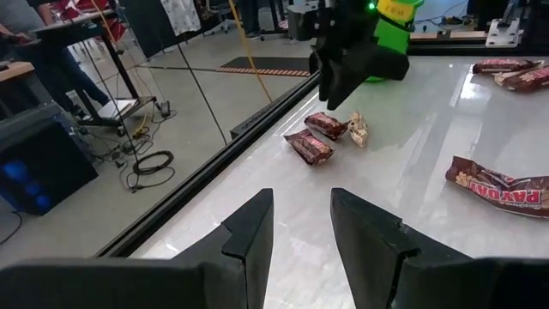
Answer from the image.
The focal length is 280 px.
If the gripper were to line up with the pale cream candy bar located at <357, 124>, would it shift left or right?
right
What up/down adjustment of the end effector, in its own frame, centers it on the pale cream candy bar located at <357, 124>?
0.04 metres down
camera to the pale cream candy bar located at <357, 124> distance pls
0.41 metres
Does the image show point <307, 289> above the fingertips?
no
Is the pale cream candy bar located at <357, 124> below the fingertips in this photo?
no
